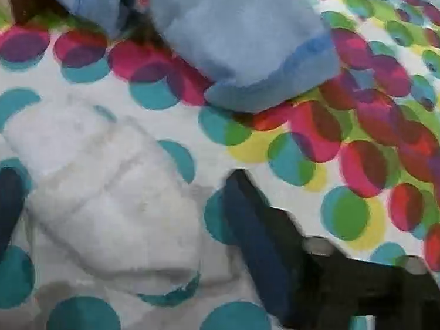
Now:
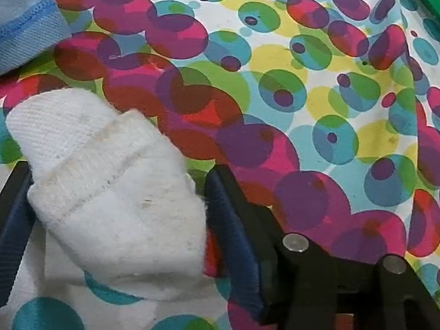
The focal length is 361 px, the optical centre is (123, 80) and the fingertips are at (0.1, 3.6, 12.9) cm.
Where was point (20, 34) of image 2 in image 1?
[305, 63]
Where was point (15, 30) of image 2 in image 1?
[302, 58]
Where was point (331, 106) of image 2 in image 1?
out of view
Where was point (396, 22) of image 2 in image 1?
out of view
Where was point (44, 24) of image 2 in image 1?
[324, 57]
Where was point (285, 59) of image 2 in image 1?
out of view
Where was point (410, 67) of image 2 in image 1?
out of view
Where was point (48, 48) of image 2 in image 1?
[324, 79]
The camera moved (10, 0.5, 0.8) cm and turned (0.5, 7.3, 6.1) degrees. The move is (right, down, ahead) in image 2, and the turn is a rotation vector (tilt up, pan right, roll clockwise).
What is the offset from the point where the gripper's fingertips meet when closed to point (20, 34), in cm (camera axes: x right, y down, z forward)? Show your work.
Same point in image 1: (305, 63)
Lens distortion: too large to triangulate
Depth by eye ≈ 14.1 cm
Right of the camera = (x − centre x) × depth / focal length = (20 − 123) × 14.1 / 361 = -4.0 cm
Down from the camera = (y − centre y) × depth / focal length = (34 − 80) × 14.1 / 361 = -1.8 cm
From the fingertips = (right, down, depth) − fingertips = (-4.0, -1.8, 14.1) − (0.1, 3.6, 12.9) = (-4.1, -5.4, 1.2) cm
Between the fingers? no
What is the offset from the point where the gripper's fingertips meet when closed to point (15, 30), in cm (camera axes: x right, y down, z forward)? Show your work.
Same point in image 1: (302, 58)
Lens distortion: too large to triangulate
Depth by eye ≈ 14.1 cm
Right of the camera ≈ -4.4 cm
Down from the camera ≈ -2.0 cm
From the fingertips = (right, down, depth) − fingertips = (-4.4, -2.0, 14.1) − (0.1, 3.6, 12.9) = (-4.5, -5.6, 1.2) cm
Between the fingers? no
